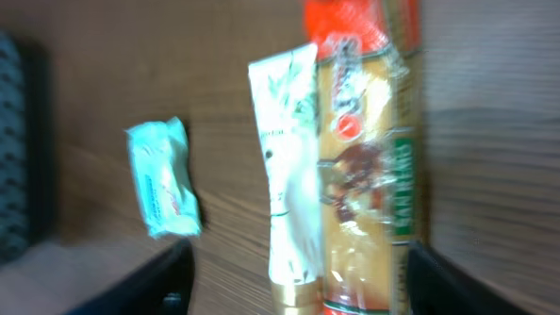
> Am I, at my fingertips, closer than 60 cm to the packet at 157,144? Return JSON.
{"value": true}
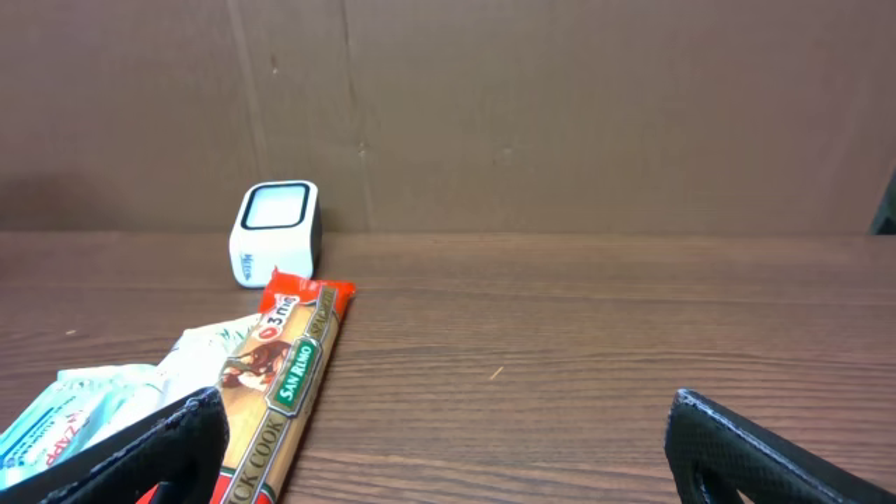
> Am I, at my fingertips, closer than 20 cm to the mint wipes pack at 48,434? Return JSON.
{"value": false}
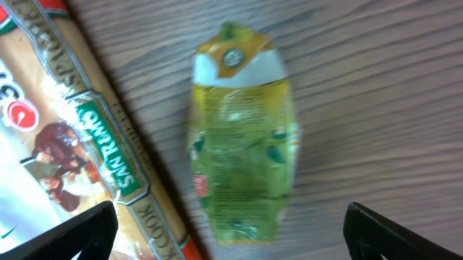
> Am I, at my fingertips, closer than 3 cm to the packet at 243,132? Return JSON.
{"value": false}
